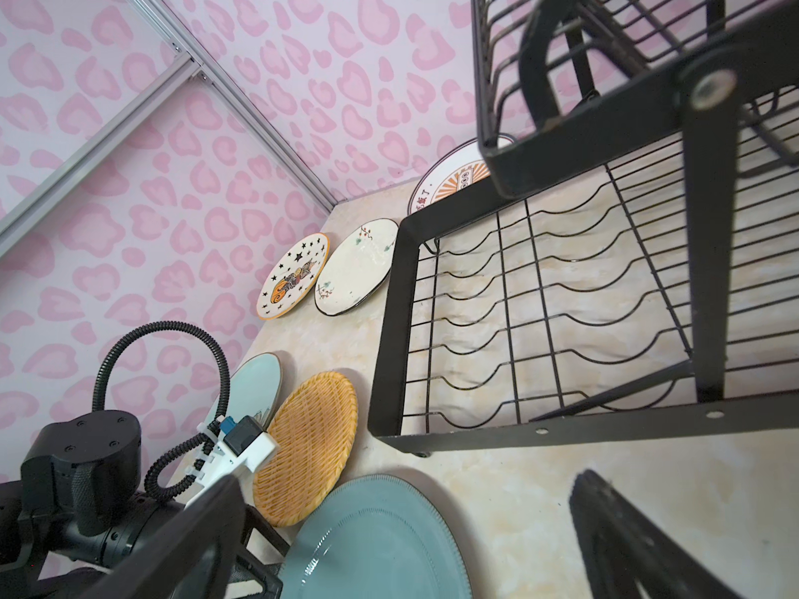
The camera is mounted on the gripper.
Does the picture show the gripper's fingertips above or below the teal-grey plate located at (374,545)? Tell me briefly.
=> The gripper's fingertips appear above the teal-grey plate located at (374,545) in the picture.
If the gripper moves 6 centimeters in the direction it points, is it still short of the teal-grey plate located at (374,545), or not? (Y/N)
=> Y
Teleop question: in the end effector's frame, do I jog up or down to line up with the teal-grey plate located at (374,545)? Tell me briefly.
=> Shift down.
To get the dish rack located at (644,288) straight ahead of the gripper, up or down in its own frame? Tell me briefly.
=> Move the gripper down.
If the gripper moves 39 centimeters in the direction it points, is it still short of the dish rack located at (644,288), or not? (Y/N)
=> N
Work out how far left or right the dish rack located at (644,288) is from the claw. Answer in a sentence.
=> Measured sideways from the fingers, the position of the dish rack located at (644,288) is 20.5 centimeters to the right.
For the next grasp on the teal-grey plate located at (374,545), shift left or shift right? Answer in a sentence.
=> The teal-grey plate located at (374,545) is positioned to the gripper's left.
